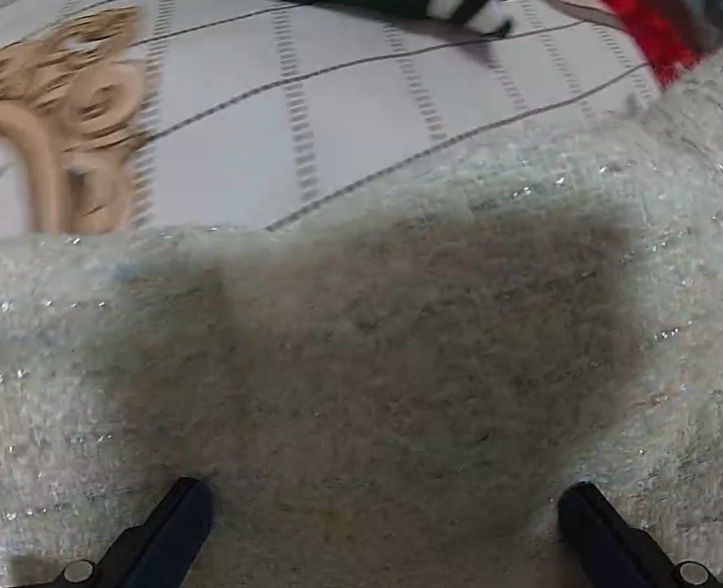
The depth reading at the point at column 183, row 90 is 14 centimeters.
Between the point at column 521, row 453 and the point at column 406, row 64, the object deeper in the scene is the point at column 406, row 64.
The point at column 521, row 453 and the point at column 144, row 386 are 10 centimeters apart.
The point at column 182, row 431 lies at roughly 10 centimeters from the camera.
